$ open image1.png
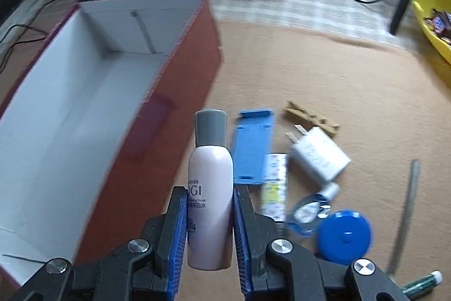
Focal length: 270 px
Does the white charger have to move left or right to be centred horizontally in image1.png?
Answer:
Left.
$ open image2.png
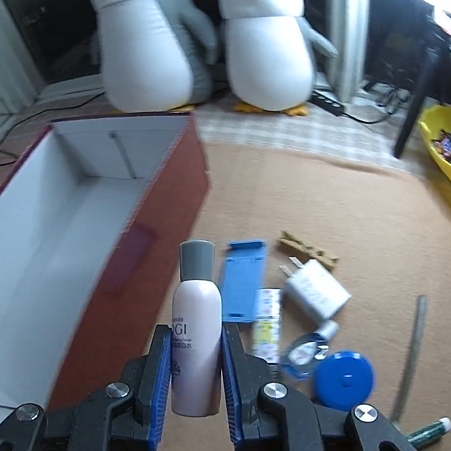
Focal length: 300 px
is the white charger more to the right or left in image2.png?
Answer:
Right.
